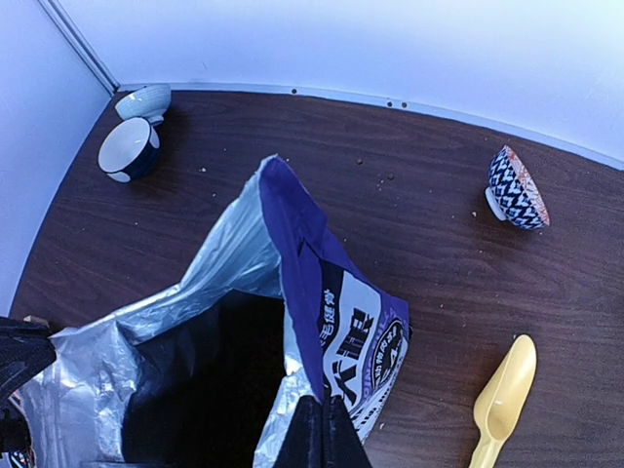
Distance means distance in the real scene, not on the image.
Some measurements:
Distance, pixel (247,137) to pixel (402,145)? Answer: Estimated: 24.8 cm.
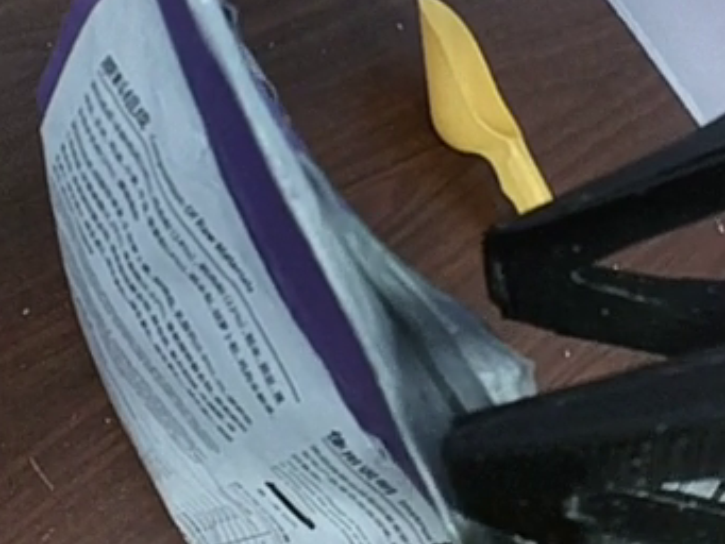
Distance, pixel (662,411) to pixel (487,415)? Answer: Estimated: 2.2 cm.
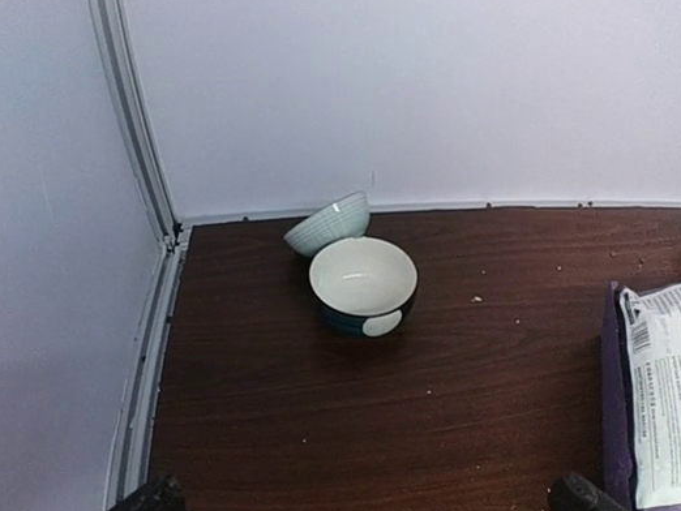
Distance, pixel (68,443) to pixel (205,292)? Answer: Estimated: 24.8 cm.
